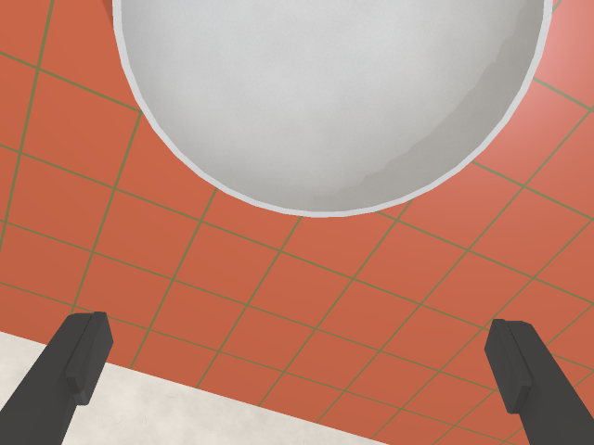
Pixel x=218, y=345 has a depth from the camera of 36.0 centimetres.
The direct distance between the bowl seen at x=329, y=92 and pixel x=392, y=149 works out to 4.0 centimetres.
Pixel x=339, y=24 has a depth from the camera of 23.2 centimetres.
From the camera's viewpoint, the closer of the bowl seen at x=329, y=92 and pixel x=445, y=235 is the bowl seen at x=329, y=92.
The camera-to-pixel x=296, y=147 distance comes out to 25.2 centimetres.
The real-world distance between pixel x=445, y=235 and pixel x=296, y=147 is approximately 10.9 centimetres.
